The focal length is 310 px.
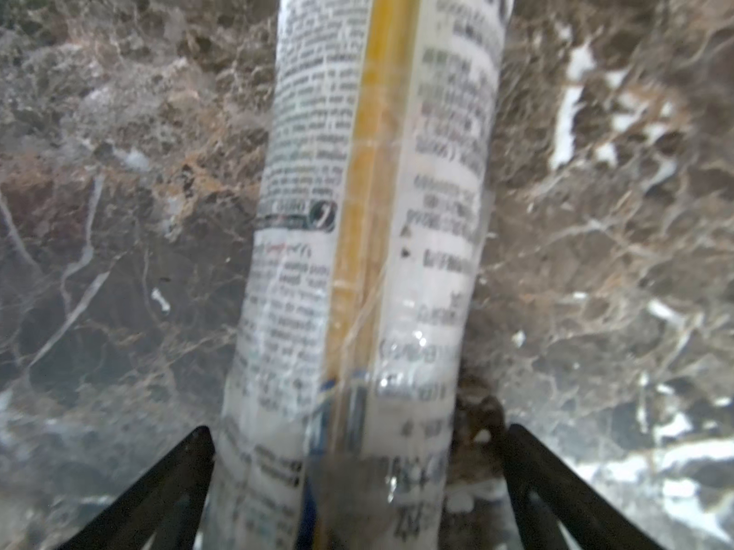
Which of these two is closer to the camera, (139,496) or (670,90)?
(139,496)

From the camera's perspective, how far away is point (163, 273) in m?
0.11

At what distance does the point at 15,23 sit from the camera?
114mm

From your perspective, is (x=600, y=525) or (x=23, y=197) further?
(x=23, y=197)

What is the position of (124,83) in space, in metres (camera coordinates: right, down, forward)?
(-0.092, -0.068, 0.111)

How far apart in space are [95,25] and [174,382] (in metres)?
0.13

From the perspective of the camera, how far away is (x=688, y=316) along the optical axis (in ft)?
0.32

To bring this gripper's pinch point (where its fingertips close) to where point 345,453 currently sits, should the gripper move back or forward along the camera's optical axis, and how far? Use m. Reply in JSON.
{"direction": "back", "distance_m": 0.026}

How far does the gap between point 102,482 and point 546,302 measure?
0.16 meters

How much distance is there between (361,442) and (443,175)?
0.06m

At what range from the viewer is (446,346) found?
0.08 meters

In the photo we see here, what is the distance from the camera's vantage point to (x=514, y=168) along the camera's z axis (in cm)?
10.3

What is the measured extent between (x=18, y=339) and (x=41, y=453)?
0.04 m

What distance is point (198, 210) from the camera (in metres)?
0.11

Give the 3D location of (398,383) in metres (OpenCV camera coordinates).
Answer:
(0.007, 0.024, 0.073)

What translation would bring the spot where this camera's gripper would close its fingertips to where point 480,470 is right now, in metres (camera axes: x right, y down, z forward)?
(0.040, 0.009, 0.006)

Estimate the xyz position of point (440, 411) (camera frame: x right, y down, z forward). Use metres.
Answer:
(0.018, 0.031, 0.077)

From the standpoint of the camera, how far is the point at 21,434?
0.361ft

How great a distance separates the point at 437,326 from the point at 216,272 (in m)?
0.08

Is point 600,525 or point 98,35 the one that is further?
point 98,35

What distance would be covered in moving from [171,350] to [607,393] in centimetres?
14.4

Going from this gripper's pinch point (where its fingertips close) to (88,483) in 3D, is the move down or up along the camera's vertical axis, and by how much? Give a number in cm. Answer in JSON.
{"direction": "down", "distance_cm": 2.1}

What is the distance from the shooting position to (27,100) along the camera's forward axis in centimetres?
11.3

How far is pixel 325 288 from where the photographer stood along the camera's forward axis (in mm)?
72

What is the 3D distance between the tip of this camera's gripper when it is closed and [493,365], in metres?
0.05
